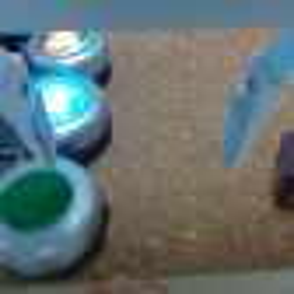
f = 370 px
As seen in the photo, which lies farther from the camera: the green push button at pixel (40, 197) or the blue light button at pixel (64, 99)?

The blue light button

